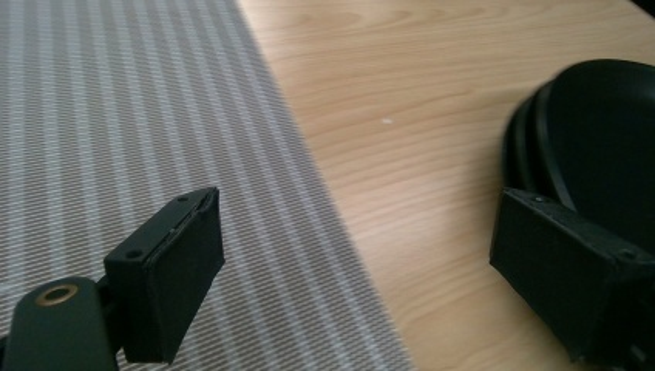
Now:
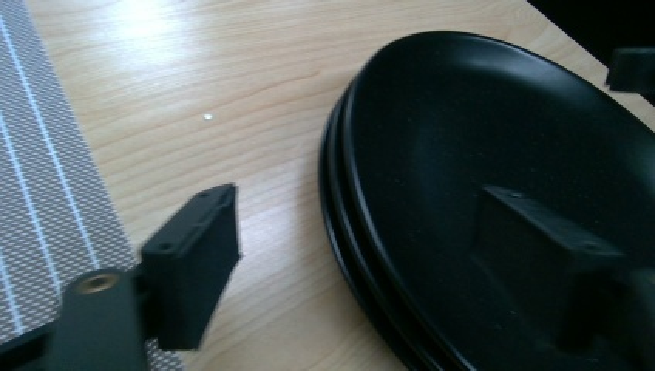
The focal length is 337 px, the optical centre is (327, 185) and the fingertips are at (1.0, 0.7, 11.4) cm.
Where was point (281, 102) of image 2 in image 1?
[443, 115]
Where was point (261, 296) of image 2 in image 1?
[444, 277]
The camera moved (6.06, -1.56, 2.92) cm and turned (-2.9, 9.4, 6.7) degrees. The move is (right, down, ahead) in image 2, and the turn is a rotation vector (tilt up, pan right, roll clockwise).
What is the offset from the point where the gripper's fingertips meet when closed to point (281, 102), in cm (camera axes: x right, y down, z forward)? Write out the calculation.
In image 1: (443, 115)
Lens distortion: small
Without the rotation = (443, 115) rotated by (2.9, -9.4, -6.7) degrees = (376, 91)
Shift in x = 376 - 281 = 95 px
Pixels from centre = 376 - 327 = 49 px
Depth = (focal length * move right - pixels from centre * move ahead) / shift = (337 * 6.06 - 49 * 2.92) / 95 = (2042.22 - 143.08) / 95 = 1899.14 / 95 = 20.0 cm
Right of the camera = (x - centre x) * depth / focal length = (281 - 327) * 20.0 / 337 = -2.7 cm
Down from the camera = (y - centre y) * depth / focal length = (102 - 185) * 20.0 / 337 = -4.9 cm
From the fingertips = (right, down, depth) - fingertips = (-2.7, -4.9, 20.0) - (1.0, 0.7, 11.4) = (-3.7, -5.6, 8.6) cm
Between the fingers? no
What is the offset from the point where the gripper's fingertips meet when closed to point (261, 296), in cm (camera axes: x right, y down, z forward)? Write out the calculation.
In image 1: (444, 277)
Lens distortion: small
Without the rotation = (444, 277) rotated by (2.9, -9.4, -6.7) degrees = (392, 245)
Shift in x = 392 - 261 = 131 px
Pixels from centre = 392 - 327 = 65 px
Depth = (focal length * move right - pixels from centre * move ahead) / shift = (337 * 6.06 - 65 * 2.92) / 131 = (2042.22 - 189.8) / 131 = 1852.42 / 131 = 14.1 cm
Right of the camera = (x - centre x) * depth / focal length = (261 - 327) * 14.1 / 337 = -2.8 cm
Down from the camera = (y - centre y) * depth / focal length = (296 - 185) * 14.1 / 337 = 4.6 cm
From the fingertips = (right, down, depth) - fingertips = (-2.8, 4.6, 14.1) - (1.0, 0.7, 11.4) = (-3.8, 3.9, 2.7) cm
Between the fingers? no
